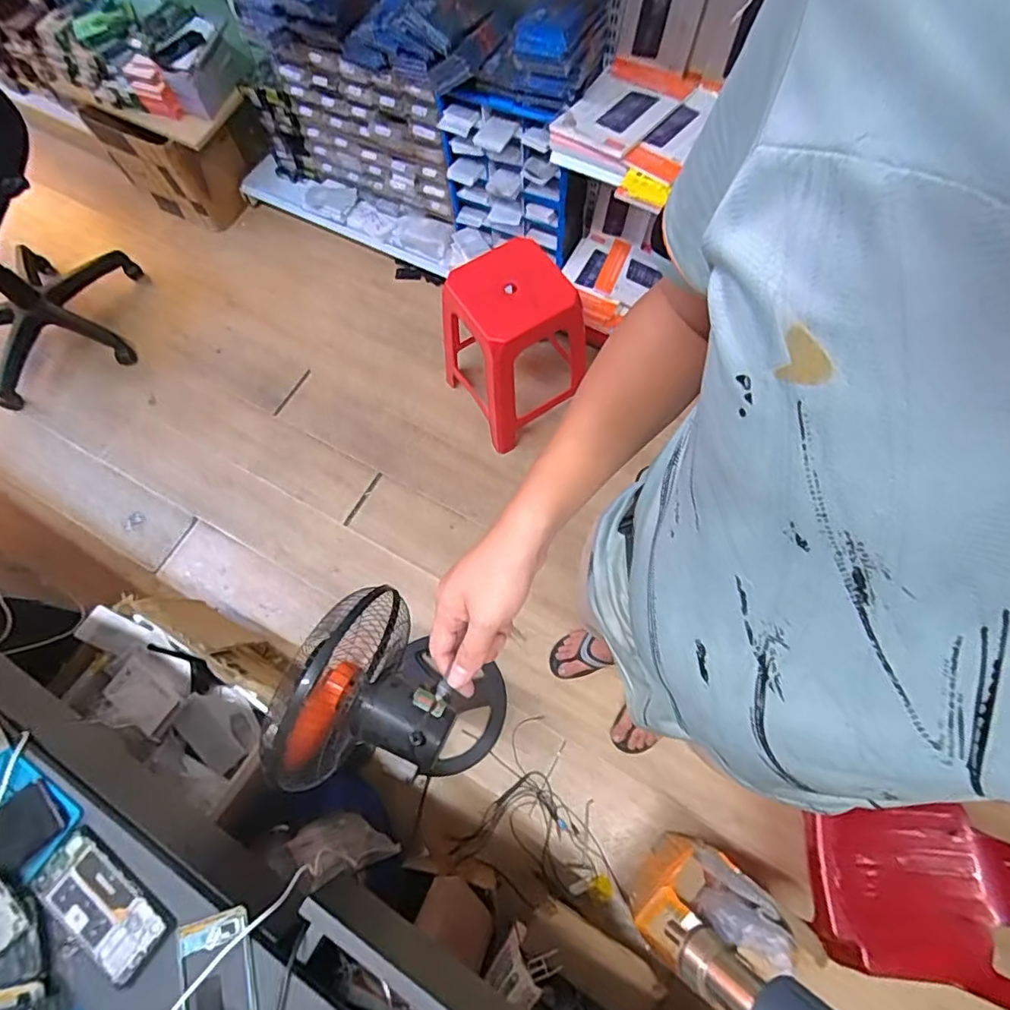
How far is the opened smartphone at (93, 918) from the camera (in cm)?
58.8
